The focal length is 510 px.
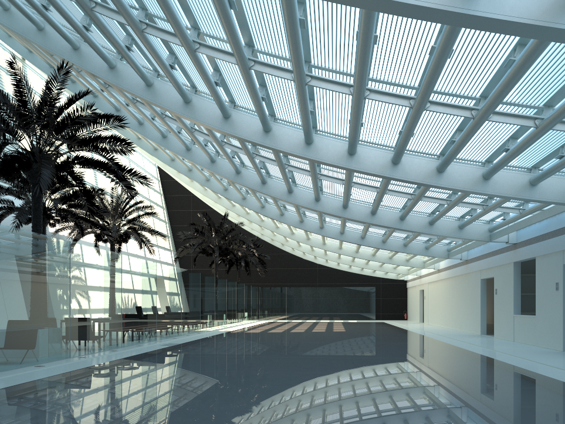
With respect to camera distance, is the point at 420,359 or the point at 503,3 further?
the point at 420,359

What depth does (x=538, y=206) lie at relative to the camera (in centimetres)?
1278

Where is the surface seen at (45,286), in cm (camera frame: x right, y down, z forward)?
(-490, 154, 1052)

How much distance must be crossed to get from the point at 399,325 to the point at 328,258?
692 centimetres

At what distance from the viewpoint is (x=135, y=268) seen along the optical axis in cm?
1537

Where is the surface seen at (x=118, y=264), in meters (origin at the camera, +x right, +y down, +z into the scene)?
(-4.54, 1.45, 14.17)

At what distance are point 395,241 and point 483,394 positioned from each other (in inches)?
647

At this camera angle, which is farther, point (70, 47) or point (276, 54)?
point (70, 47)

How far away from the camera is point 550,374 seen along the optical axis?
8.65m

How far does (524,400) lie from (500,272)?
12.7 m

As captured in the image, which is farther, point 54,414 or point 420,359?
point 420,359

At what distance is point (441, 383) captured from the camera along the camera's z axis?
7769 millimetres

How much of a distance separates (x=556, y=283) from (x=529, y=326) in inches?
90.2

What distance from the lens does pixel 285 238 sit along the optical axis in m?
34.5

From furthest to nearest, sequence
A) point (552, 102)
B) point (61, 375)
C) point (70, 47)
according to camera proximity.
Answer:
1. point (70, 47)
2. point (61, 375)
3. point (552, 102)

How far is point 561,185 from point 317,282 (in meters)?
31.5

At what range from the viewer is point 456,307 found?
80.2 ft

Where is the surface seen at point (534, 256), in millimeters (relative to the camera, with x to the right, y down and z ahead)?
(7435, 1312, 15005)

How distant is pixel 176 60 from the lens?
1072cm

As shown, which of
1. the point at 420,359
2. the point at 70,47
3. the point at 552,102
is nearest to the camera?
the point at 552,102

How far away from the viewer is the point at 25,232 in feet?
32.9

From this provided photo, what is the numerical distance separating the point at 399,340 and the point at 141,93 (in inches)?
447

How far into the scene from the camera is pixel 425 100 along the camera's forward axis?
25.9 feet
